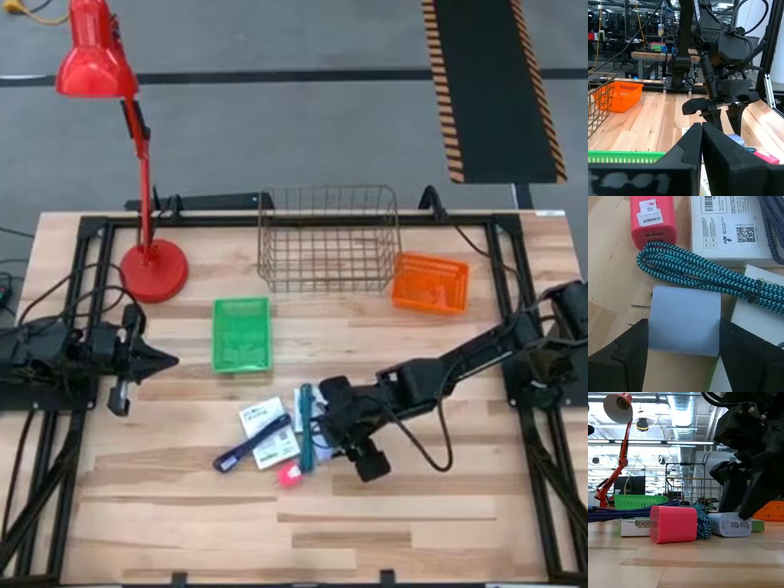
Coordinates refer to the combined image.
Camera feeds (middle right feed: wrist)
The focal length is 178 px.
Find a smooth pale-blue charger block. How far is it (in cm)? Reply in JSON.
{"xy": [685, 321], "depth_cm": 10.7}
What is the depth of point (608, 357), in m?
0.060
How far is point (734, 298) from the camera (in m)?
0.126
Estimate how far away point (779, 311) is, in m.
0.107
